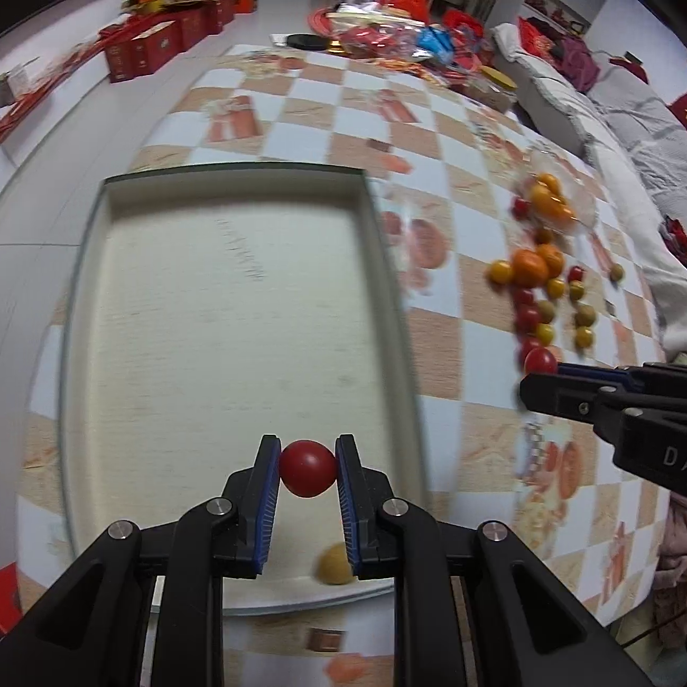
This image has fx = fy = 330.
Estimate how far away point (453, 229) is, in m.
0.264
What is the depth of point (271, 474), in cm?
9.3
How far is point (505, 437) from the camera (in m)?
0.215
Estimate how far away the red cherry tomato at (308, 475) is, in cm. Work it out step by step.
Physical size ≈ 2.1 cm
Edges: (308, 439), (308, 498)
Apparent size = 498 - 439 = 59 px
Depth = focal length * physical size / apparent size = 330 * 2.1 / 59 = 11.7 cm
